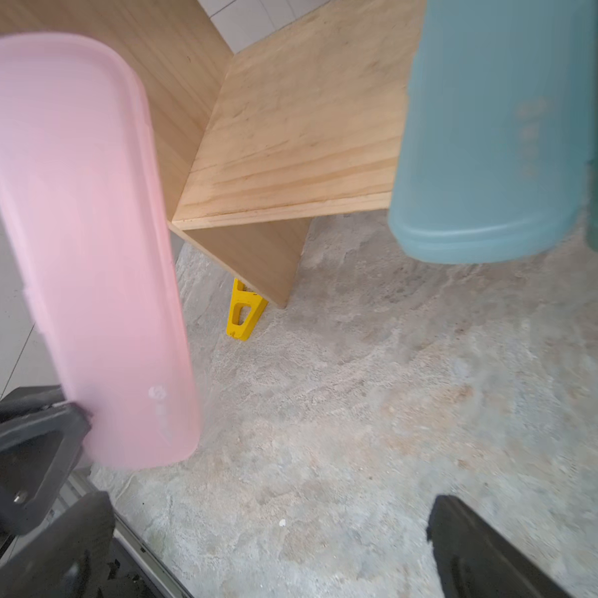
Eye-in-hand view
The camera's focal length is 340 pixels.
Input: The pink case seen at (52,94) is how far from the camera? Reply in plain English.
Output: The depth of the pink case is 14.4 cm.
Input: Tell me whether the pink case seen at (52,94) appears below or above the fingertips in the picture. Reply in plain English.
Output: The pink case seen at (52,94) appears above the fingertips in the picture.
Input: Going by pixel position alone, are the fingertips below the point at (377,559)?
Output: No.
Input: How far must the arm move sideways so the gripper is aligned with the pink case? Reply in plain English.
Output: The arm's lateral step to align the jaws with the pink case is 9.5 cm to the left.
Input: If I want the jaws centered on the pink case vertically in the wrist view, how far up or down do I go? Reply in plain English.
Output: To bring the jaws onto the pink case vertically in the wrist view, the gripper should travel 10.2 cm up.
